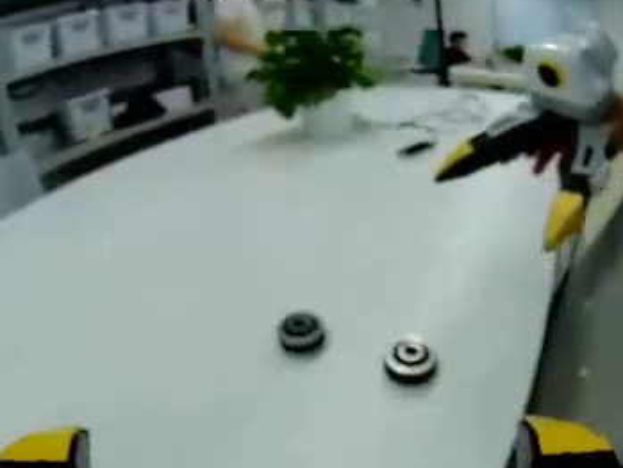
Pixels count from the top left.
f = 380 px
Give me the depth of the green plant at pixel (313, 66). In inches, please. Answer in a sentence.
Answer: Along the camera's viewing axis, the green plant at pixel (313, 66) is 34.2in out.
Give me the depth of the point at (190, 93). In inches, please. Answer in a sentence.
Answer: Along the camera's viewing axis, the point at (190, 93) is 103.3in out.
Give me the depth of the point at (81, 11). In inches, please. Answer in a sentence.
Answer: Along the camera's viewing axis, the point at (81, 11) is 76.8in out.
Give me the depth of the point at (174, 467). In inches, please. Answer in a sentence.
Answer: Along the camera's viewing axis, the point at (174, 467) is 8.7in out.
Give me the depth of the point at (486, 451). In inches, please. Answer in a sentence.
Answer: Along the camera's viewing axis, the point at (486, 451) is 8.3in out.
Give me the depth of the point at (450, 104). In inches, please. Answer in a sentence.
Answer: Along the camera's viewing axis, the point at (450, 104) is 54.0in out.
